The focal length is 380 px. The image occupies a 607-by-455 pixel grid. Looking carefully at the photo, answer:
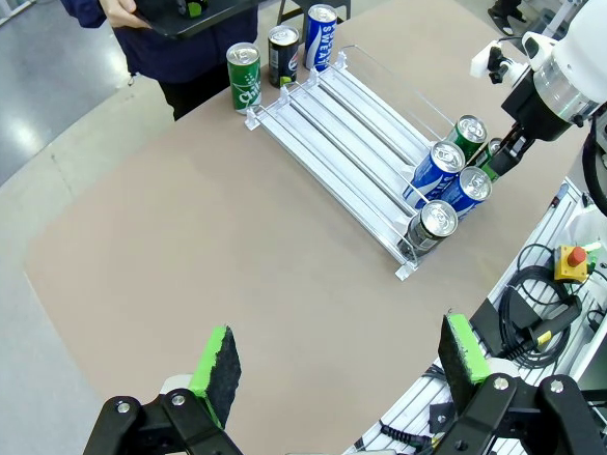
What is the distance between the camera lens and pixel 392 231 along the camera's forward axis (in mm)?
594

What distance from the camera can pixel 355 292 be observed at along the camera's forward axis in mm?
564

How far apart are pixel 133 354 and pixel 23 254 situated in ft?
4.455

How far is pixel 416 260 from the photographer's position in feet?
1.820

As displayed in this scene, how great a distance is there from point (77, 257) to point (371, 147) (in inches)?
21.26

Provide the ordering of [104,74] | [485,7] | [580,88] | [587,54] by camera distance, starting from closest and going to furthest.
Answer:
[587,54]
[580,88]
[104,74]
[485,7]

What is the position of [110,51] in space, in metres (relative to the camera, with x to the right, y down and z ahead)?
(-1.127, -1.023, 1.821)

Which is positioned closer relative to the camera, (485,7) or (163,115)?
(163,115)

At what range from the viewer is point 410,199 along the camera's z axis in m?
0.597

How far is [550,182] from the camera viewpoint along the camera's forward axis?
2.192 feet

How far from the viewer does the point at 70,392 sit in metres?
1.220

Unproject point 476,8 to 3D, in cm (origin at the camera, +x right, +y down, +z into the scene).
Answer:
(125.0, -158.8, 219.7)

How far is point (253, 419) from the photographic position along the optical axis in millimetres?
489

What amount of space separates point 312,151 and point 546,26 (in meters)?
2.104

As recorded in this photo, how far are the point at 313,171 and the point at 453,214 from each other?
244 millimetres

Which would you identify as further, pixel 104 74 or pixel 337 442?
pixel 104 74

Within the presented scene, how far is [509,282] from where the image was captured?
2.385 feet

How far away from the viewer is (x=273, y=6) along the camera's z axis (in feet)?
6.463

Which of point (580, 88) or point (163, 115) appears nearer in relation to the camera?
point (580, 88)

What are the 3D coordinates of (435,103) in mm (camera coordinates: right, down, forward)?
(267, -253, 704)

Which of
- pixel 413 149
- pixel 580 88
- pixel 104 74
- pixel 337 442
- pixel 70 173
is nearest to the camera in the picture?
pixel 580 88

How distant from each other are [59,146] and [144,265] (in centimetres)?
149.8

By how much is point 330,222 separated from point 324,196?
0.046 meters
